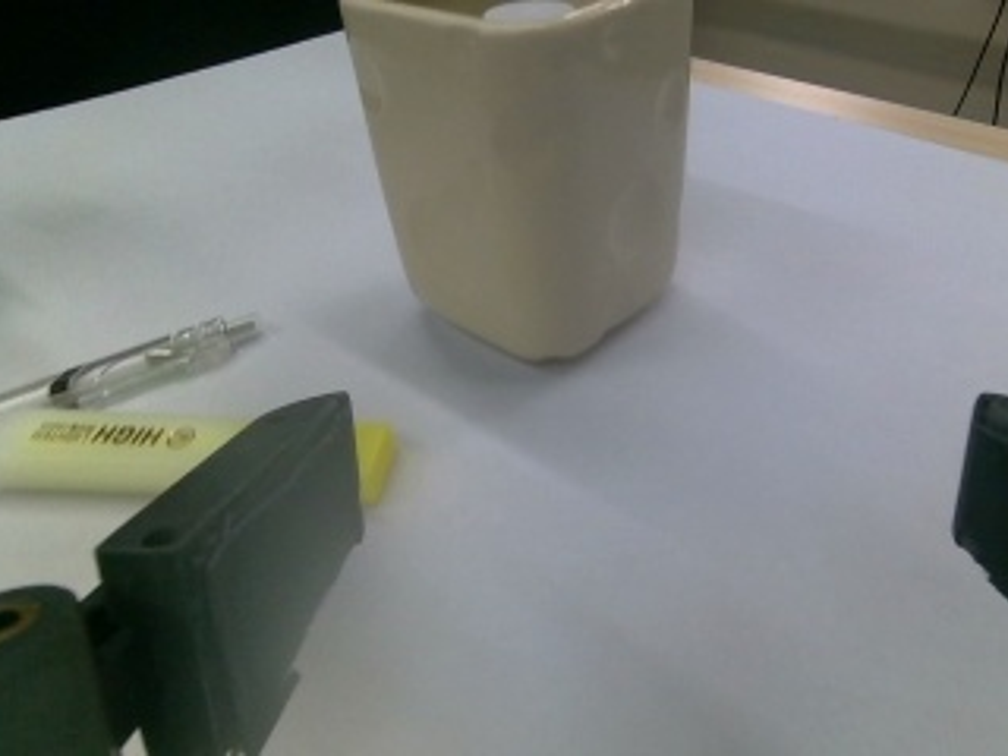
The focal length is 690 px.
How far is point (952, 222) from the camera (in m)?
0.29
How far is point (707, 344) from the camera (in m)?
0.24
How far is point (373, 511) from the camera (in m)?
0.19
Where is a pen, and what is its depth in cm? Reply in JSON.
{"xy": [114, 376], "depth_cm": 22.1}
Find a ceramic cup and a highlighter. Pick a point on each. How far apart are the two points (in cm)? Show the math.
Ceramic cup: pixel (527, 92), depth ≈ 16.3 cm
Highlighter: pixel (42, 448), depth ≈ 18.6 cm
Gap in the image plane ≈ 16.1 cm
Depth gap = 18.6 - 16.3 = 2.3 cm
Straight-line distance = sqrt(gap in the image plane^2 + depth gap^2) = sqrt(16.1^2 + 2.3^2) = 16.3 cm
